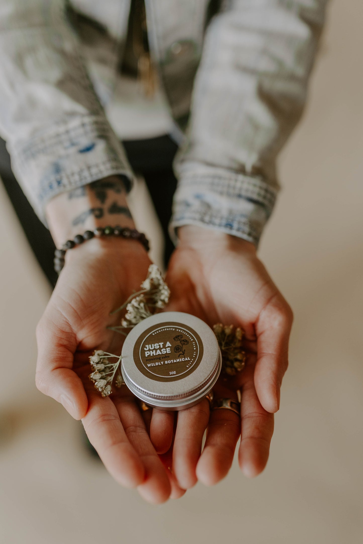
dist the tin lid at (170, 359) to the beaded bracelet at (97, 234)? 108 millimetres
In this picture, how far from the camera is the beaded bracelet at (97, 234)? 363 millimetres
Please compute the straight-line distance between pixel (309, 432) and pixel (244, 229). 232 millimetres
From where the camera is, is pixel (309, 432) the more distant one compared to pixel (270, 97)? yes
depth of the tin lid at (170, 359) 317 millimetres
